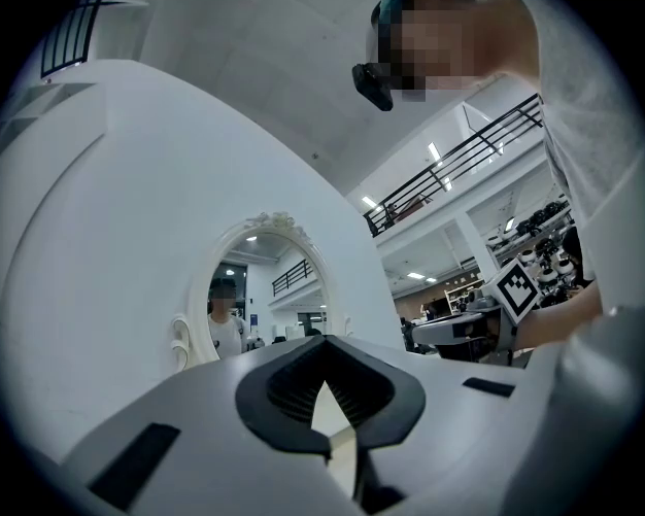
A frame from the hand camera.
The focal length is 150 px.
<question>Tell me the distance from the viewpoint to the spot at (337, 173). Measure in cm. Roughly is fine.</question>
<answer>approx. 440 centimeters</answer>
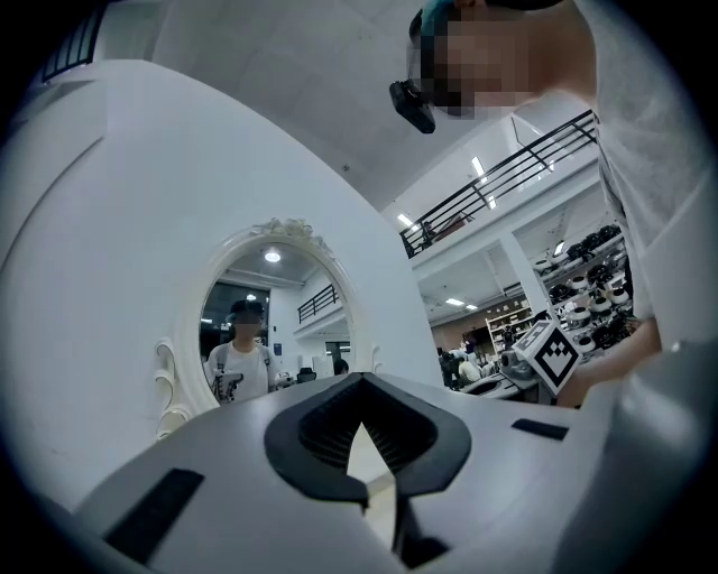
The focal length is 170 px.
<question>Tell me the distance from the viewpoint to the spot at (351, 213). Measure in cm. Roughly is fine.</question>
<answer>approx. 96 centimeters</answer>
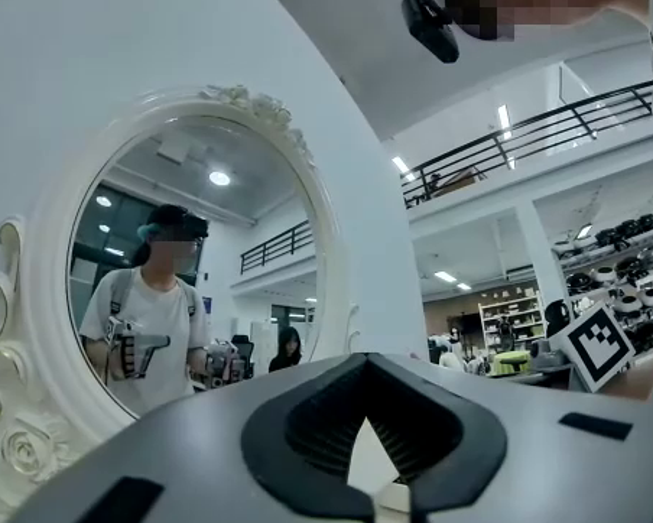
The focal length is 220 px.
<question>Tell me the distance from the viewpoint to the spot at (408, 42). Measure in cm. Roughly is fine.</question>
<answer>approx. 257 centimeters</answer>
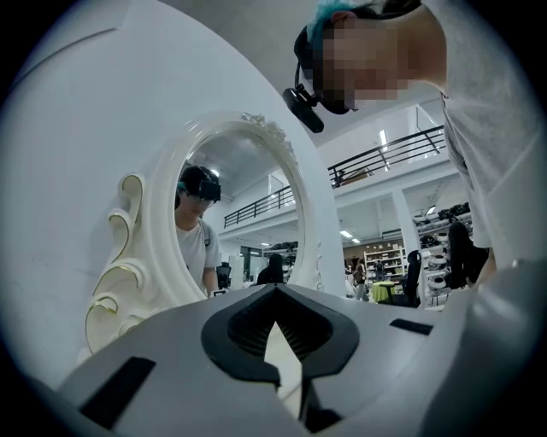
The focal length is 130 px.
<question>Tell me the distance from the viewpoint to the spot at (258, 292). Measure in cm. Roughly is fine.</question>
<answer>approx. 9 centimeters</answer>
